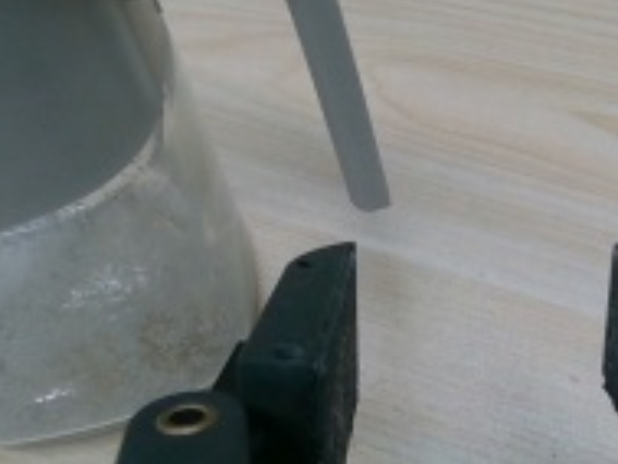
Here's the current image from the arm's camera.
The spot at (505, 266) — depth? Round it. About 18 cm.
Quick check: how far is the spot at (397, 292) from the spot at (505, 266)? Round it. About 3 cm.
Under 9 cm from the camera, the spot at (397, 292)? No.
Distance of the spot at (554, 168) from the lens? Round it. About 20 cm.
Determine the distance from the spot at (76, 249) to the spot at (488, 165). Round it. About 12 cm.
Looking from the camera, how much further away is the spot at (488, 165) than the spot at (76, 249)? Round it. About 7 cm.
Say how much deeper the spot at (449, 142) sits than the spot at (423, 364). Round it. About 5 cm.
